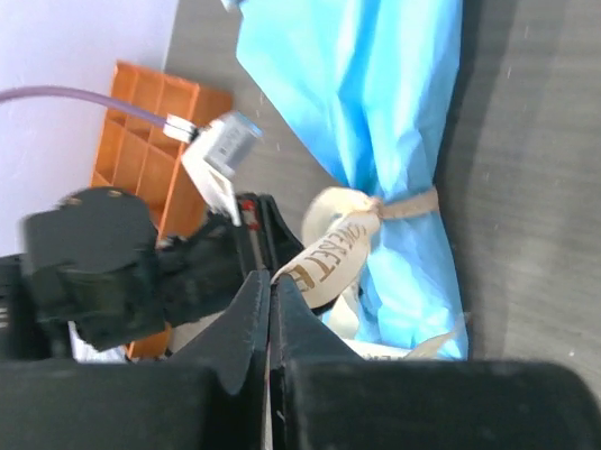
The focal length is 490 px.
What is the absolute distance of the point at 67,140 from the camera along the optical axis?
28.38 inches

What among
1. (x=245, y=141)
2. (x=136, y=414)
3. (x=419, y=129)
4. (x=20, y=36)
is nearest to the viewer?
(x=136, y=414)

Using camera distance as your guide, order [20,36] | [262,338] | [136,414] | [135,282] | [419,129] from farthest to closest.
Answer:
[20,36]
[419,129]
[135,282]
[262,338]
[136,414]

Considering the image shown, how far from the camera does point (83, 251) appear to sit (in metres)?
0.24

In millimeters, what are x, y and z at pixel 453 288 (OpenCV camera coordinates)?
(98, 41, 317)

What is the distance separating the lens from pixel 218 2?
1.978 ft

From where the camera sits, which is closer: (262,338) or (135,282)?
(262,338)

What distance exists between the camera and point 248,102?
538 millimetres

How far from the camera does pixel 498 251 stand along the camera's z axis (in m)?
0.32

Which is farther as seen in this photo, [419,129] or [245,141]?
[245,141]

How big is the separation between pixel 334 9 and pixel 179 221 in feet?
1.07

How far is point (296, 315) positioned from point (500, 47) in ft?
0.99

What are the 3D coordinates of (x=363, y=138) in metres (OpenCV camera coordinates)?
(0.042, -0.058, 0.326)

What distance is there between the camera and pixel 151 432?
0.101ft

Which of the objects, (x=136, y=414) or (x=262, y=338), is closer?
(x=136, y=414)

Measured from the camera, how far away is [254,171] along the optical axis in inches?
20.53

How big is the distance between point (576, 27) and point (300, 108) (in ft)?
0.63

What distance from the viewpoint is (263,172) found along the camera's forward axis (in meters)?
0.51

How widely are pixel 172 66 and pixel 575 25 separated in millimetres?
530

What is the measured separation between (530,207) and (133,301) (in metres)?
0.25

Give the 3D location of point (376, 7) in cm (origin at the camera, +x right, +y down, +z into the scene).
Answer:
(4.8, -13.9, 31.0)

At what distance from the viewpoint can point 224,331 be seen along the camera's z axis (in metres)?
0.09

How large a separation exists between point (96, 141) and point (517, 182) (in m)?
0.64
